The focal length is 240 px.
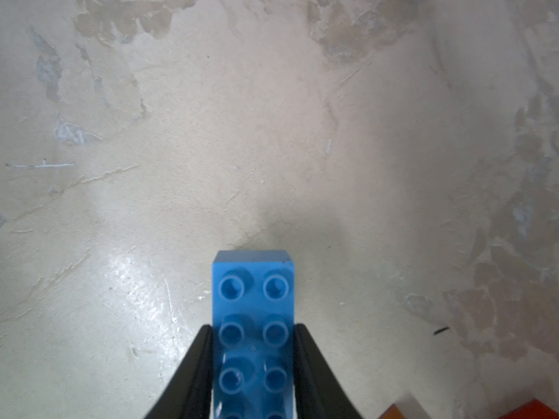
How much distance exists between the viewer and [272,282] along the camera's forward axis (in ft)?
0.303

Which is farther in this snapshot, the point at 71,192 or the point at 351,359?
the point at 351,359

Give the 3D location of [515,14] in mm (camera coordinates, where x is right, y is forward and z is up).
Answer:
(158, 176, 123)

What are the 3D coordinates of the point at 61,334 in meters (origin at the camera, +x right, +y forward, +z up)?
(-0.136, 0.133, -0.073)

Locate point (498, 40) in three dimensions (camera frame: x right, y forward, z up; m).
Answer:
(0.146, 0.175, 0.106)

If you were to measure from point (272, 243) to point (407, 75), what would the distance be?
0.136 m

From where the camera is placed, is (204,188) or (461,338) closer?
(204,188)

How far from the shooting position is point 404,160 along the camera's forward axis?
0.166 m

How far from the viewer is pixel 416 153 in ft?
0.548

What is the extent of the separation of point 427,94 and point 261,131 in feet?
0.371

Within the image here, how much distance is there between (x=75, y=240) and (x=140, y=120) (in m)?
0.080

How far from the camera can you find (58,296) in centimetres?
13.2

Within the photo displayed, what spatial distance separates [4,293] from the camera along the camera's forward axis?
0.127 m

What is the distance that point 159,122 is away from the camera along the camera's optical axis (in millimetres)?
140

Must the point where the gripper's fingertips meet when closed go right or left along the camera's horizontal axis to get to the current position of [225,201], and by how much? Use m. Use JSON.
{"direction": "left", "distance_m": 0.025}

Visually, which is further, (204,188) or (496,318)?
(496,318)

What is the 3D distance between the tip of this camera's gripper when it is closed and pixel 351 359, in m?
0.098

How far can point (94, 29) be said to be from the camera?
132 mm

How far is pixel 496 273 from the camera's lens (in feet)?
0.583

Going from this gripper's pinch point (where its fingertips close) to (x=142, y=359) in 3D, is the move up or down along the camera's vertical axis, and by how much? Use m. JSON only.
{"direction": "down", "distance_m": 0.039}

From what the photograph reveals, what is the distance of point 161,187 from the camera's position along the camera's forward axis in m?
0.141

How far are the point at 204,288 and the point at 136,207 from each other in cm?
6.4

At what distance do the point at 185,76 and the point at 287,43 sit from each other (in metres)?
0.068

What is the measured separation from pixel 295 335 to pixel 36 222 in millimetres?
164

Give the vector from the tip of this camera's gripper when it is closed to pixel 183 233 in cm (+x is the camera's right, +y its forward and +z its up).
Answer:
(-5.1, 4.8, 3.6)
